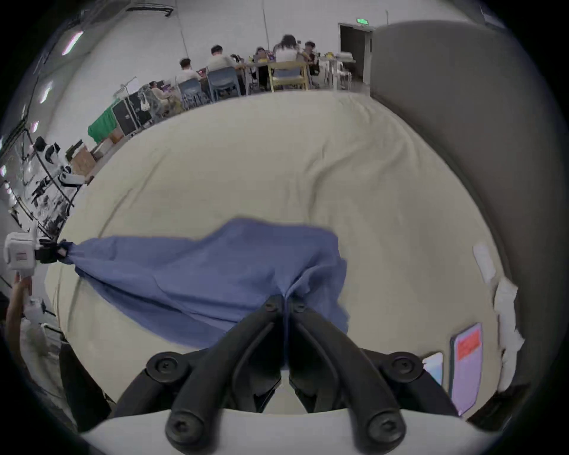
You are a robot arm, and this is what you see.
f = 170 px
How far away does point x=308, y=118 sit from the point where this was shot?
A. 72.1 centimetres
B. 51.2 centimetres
B
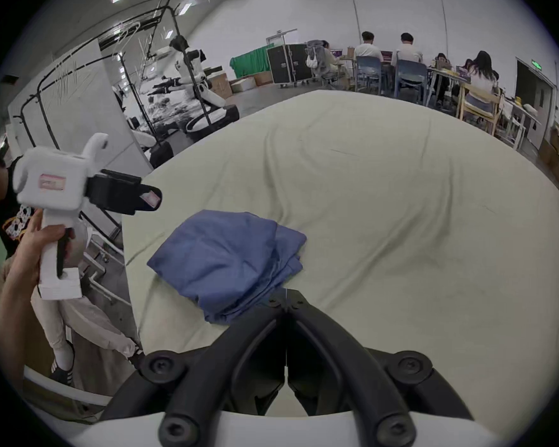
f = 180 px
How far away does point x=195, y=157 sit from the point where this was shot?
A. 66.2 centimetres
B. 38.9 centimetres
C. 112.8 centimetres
A
